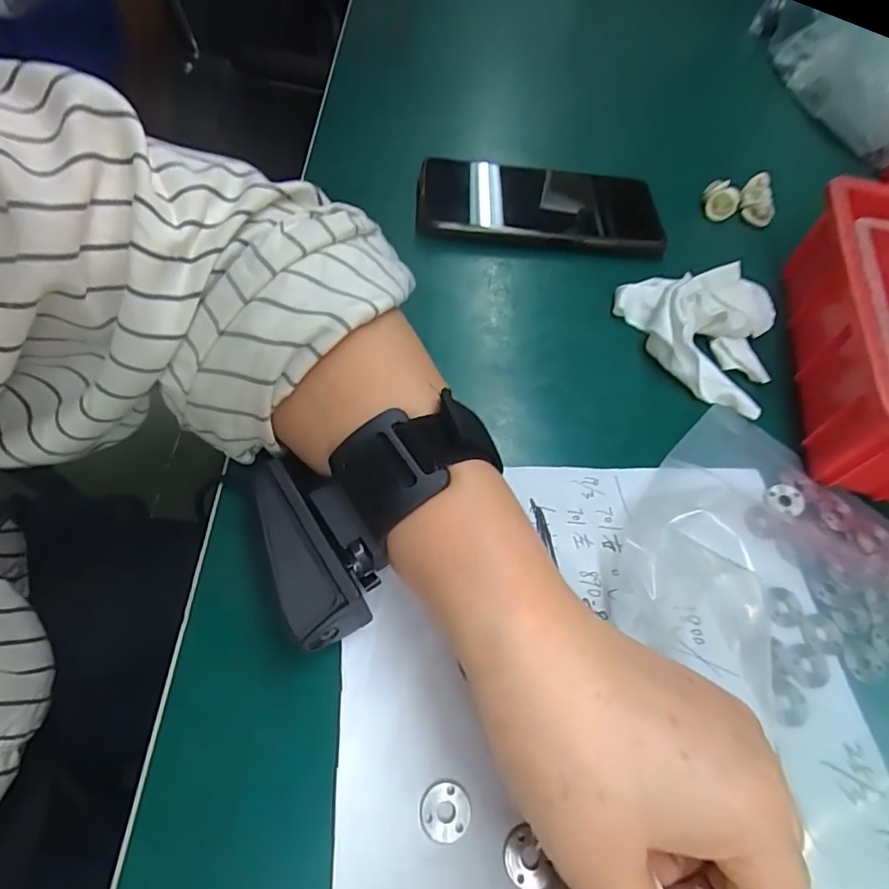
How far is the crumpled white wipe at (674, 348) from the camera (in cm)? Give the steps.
Opposite edges: (612, 313), (776, 313)
True span ≈ 9.7 cm
Span in pixels = 776 − 612 = 164 px
Focal length ≈ 520 px
Depth = focal length × true span / span in pixels = 520 × 9.7 / 164 = 30.8 cm
